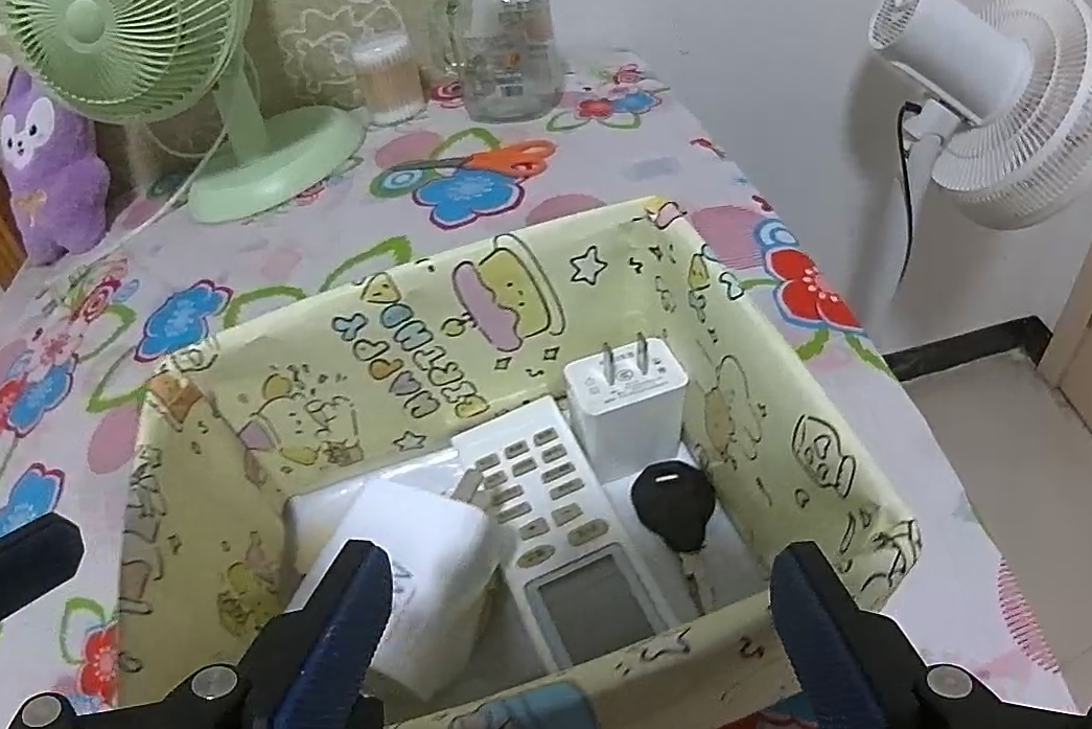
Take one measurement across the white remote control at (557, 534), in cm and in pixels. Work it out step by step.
Real span: about 3.8 cm
Edge pixels: (511, 558), (611, 506)
Span in pixels = sqrt((611 - 511)^2 + (558 - 506)^2) = 113 px
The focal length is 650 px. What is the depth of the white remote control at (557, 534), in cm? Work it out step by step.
Distance = focal length * real span / span in pixels = 650 * 3.8 / 113 = 21.9 cm
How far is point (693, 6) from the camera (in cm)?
57.8
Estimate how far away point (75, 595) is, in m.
0.24
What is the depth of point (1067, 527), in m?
0.90
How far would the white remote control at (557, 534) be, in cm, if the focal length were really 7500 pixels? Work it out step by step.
Distance = focal length * real span / span in pixels = 7500 * 3.8 / 113 = 252.2 cm
